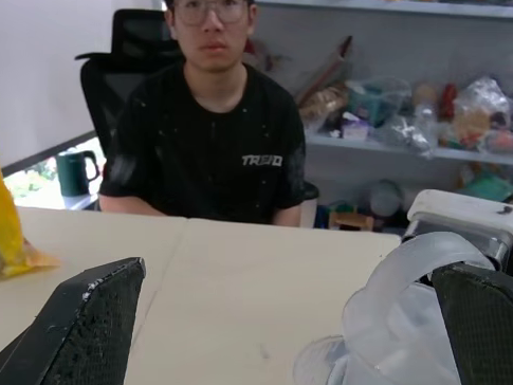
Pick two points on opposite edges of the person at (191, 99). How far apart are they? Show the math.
Actual span ≈ 37.6 cm
Edges: (129, 95), (296, 108)
Span in the image = √((296 − 129)² + (108 − 95)²) = 168 px
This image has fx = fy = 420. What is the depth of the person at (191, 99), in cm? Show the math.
Depth = focal length × actual span / span in the image = 420 × 37.6 / 168 = 94.0 cm
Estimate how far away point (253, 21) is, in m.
0.840
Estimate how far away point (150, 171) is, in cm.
94.2
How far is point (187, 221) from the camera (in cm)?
76.0
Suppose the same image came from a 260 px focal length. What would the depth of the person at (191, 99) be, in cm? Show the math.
Depth = focal length × actual span / span in the image = 260 × 37.6 / 168 = 58.2 cm
